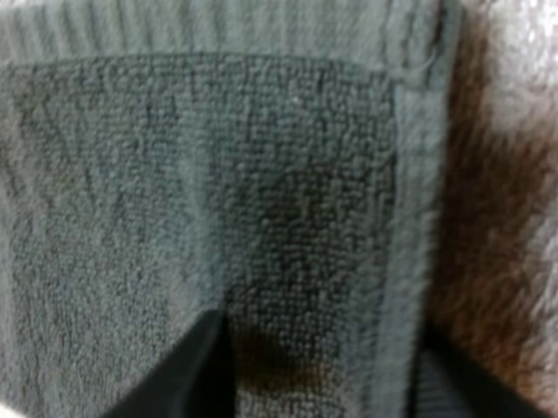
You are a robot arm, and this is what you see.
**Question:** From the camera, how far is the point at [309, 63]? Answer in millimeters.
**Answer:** About 101 millimeters

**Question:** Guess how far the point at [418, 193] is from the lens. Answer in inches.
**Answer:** About 3.9 inches

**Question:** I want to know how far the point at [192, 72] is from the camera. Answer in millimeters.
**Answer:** About 113 millimeters

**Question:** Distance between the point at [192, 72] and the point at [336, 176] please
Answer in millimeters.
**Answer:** About 38 millimeters

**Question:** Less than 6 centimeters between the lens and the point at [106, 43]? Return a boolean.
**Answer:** False

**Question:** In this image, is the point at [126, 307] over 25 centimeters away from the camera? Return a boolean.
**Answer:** False

